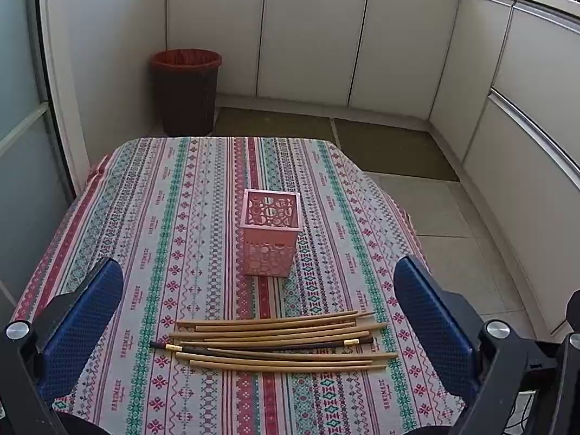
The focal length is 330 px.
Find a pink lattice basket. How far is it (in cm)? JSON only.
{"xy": [264, 250], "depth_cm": 42.9}
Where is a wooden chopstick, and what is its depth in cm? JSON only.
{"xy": [195, 363], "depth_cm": 33.7}
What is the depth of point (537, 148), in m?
0.684
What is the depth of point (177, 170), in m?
0.656
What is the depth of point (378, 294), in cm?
44.1
